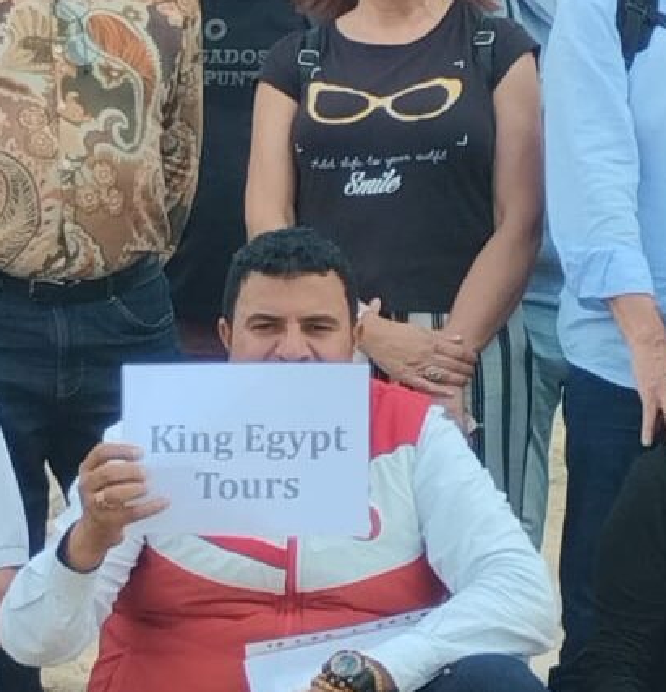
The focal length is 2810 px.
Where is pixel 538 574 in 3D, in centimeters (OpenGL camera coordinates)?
(32, -35, -434)

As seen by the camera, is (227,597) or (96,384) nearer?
(227,597)

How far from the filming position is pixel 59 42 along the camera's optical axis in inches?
207

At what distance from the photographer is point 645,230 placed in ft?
16.3

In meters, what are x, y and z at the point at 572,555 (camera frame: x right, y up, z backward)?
(0.43, -0.38, -5.09)

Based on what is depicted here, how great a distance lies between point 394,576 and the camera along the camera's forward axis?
4.40 m

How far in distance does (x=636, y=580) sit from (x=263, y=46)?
1.73 metres

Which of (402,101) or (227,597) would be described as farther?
(402,101)

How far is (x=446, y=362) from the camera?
16.6ft

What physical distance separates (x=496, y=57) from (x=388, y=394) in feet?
3.25

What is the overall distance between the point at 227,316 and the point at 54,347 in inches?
28.6

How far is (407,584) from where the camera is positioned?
4.41m

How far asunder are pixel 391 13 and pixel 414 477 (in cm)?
116

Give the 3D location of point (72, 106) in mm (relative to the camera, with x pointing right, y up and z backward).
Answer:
(-486, 446, -5236)

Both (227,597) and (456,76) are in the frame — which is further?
(456,76)

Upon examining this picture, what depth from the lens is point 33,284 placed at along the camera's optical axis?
521 centimetres

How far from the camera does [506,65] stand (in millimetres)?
5213

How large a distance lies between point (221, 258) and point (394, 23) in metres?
0.76

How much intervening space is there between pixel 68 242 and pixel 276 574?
42.0 inches

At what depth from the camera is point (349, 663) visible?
4166 mm

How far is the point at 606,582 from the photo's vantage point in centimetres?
461
